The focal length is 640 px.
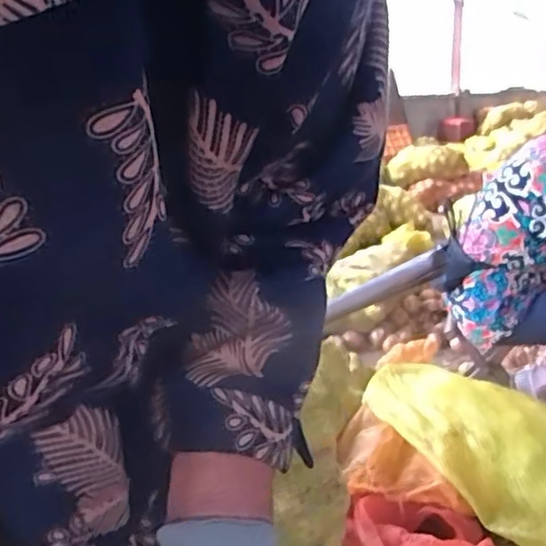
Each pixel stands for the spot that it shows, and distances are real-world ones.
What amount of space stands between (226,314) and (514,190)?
1348 millimetres

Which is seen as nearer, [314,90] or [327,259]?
[314,90]

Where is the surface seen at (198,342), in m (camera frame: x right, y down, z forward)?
(-0.039, 0.037, 0.348)

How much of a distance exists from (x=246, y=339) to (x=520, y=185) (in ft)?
4.422

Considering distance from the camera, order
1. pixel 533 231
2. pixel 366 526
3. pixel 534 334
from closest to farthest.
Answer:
pixel 366 526 → pixel 533 231 → pixel 534 334

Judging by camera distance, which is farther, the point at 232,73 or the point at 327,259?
the point at 327,259

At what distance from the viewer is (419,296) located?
8.119ft

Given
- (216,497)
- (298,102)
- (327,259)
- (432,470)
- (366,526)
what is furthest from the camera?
(432,470)

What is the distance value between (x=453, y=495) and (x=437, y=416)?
19.2 centimetres

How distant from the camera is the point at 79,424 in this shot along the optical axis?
13.90 inches

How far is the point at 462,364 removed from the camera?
204.4 centimetres

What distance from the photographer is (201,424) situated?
1.110 ft

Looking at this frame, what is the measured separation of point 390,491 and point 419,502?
0.092 m

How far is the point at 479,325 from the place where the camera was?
63.17 inches

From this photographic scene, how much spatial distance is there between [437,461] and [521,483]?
0.557 feet

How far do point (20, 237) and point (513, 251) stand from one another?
153.5 centimetres

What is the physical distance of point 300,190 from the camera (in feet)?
0.992

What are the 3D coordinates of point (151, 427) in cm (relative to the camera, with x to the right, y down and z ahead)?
(-7.2, 9.4, 39.8)

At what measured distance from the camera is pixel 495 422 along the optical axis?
1.362 meters

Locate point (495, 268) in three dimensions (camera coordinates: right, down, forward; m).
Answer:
(0.564, -0.010, 1.560)

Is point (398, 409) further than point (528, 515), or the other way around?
point (398, 409)

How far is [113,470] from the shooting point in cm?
36.4

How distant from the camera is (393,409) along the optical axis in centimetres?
144.0
